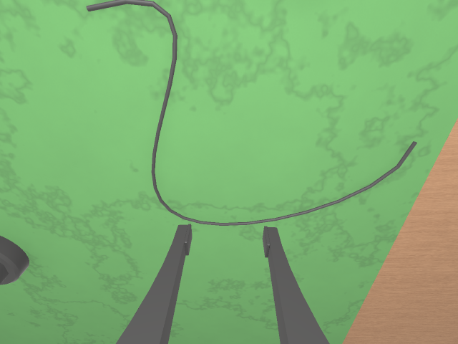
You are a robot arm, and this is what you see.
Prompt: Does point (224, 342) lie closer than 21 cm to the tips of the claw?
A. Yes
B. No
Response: B

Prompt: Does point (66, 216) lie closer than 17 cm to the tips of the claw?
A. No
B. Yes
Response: A

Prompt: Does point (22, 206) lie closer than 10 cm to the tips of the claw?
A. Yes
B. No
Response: B

